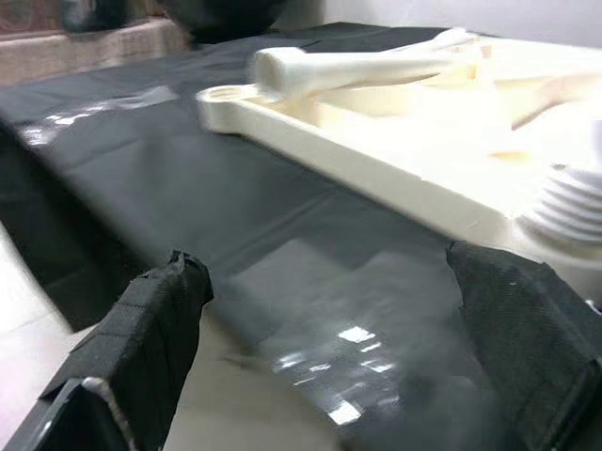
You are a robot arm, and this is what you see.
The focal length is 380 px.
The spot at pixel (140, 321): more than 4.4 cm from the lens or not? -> Yes
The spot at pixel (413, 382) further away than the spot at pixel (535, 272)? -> Yes
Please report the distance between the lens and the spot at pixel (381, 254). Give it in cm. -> Roughly 26.2 cm
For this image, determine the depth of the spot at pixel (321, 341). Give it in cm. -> Roughly 21.1 cm
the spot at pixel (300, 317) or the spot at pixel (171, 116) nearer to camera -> The spot at pixel (300, 317)
